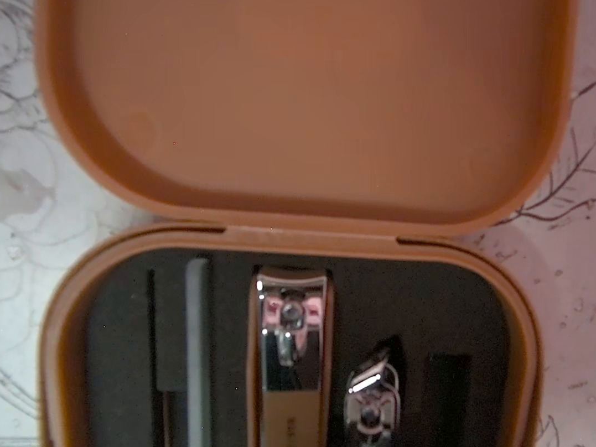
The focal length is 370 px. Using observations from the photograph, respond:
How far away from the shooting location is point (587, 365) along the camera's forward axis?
0.09m

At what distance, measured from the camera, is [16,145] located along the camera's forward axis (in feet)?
0.33

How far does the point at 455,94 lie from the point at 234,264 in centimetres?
6.5

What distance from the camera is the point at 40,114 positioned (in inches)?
3.96

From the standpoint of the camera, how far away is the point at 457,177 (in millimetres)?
89

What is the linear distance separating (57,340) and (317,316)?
5.2 cm

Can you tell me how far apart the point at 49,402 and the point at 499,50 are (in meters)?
0.12

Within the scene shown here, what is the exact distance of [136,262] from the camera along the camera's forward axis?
0.09 meters

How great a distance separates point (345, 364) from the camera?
0.09 meters

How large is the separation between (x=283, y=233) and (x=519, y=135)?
6.3 cm

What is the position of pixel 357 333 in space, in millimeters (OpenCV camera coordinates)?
(14, 24, 85)

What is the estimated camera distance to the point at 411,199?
90 millimetres

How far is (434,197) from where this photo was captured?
89 mm

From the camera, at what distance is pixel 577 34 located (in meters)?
0.09

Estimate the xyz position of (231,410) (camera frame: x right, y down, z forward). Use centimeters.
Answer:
(-1.5, 4.1, 8.8)

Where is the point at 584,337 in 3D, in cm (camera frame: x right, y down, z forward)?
(8.4, 3.1, 9.3)

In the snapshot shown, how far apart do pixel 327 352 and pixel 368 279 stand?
0.02 meters

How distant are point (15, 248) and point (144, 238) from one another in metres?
0.04
